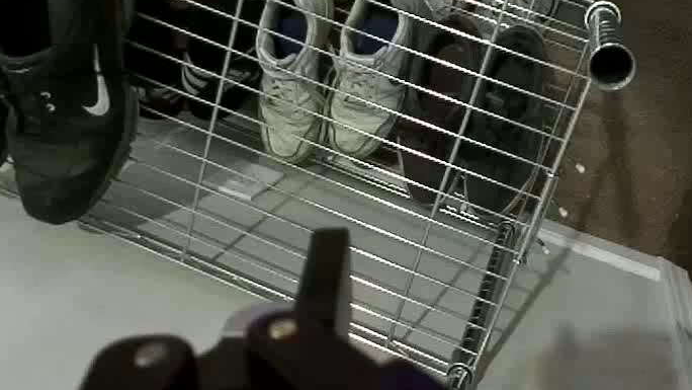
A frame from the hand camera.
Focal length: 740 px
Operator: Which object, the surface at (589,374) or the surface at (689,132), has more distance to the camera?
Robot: The surface at (689,132)
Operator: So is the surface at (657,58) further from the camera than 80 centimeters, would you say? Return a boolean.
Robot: True
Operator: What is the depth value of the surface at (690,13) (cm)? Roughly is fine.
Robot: 99 centimeters
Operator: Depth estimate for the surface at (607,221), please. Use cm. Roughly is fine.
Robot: 113 centimeters
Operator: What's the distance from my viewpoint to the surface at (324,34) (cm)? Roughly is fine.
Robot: 93 centimeters
